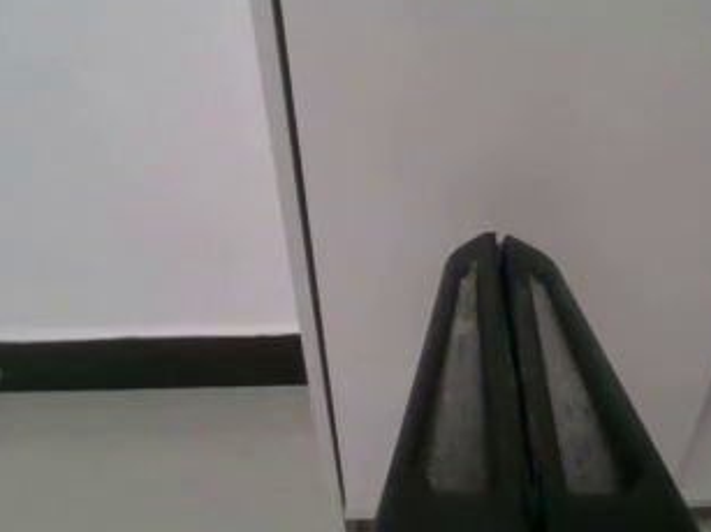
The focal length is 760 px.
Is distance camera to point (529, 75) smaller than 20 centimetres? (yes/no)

no

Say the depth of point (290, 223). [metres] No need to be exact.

0.36

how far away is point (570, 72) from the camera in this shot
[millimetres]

317

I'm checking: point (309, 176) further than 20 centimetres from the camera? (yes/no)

yes

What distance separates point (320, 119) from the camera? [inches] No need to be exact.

13

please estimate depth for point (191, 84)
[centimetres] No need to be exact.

62

